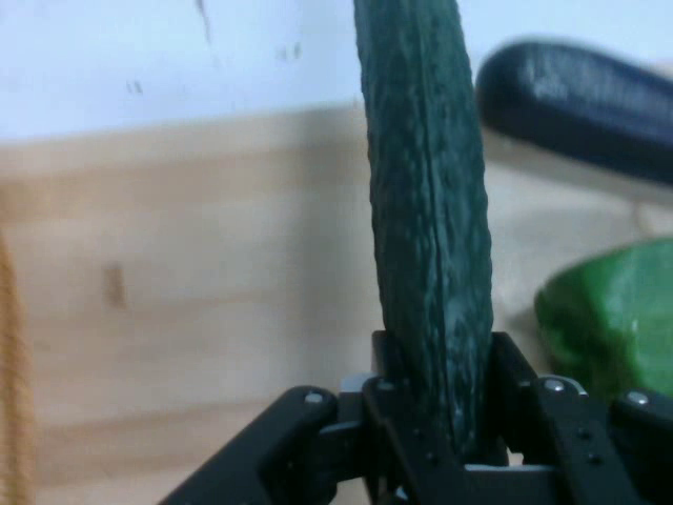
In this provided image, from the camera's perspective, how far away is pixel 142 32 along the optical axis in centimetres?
33.9

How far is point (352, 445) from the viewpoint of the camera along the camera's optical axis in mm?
134

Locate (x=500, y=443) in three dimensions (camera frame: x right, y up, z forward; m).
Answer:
(0.039, -0.046, 0.155)

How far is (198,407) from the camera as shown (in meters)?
0.28

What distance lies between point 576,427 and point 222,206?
0.22 m

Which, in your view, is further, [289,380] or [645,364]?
[289,380]

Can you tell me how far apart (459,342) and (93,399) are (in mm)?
187

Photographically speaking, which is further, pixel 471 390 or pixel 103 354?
pixel 103 354

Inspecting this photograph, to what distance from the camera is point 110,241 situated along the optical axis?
0.30 m

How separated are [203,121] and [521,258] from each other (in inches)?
6.53

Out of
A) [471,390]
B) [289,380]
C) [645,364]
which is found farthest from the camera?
[289,380]

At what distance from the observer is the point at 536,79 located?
282 mm

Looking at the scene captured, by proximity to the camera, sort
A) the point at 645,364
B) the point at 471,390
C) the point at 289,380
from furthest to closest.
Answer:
the point at 289,380 > the point at 645,364 > the point at 471,390

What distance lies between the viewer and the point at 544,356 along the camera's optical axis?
279 millimetres

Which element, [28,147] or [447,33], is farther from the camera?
[28,147]

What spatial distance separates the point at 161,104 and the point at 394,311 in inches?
8.16

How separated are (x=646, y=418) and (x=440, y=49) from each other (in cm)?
10.3

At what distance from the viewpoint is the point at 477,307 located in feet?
0.52

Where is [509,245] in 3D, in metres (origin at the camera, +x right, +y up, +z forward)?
(0.080, 0.003, 0.294)

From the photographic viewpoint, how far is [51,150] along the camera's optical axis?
1.016 feet

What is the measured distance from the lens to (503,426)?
15.0 cm

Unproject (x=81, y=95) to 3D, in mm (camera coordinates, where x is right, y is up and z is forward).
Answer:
(-128, 79, 322)

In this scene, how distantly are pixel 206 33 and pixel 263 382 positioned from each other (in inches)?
7.35
